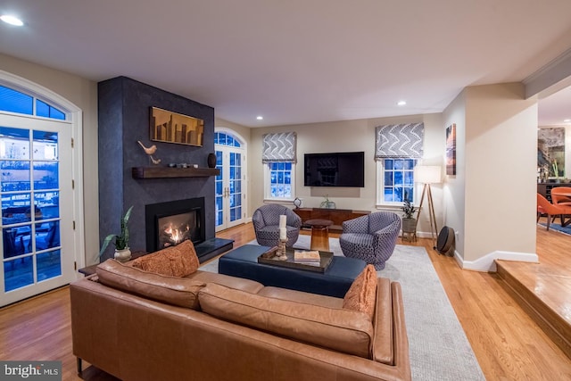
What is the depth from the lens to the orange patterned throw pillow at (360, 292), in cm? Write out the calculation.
Opposite edges: (372, 264), (353, 310)
Actual size across the line of sight ≈ 28.6 cm
Apparent size = √((372 - 353)² + (310 - 264)²) = 50 px
Focal length ≈ 260 px
Distance from the camera = focal length · actual size / apparent size = 260 · 28.6 / 50 = 148.7 cm
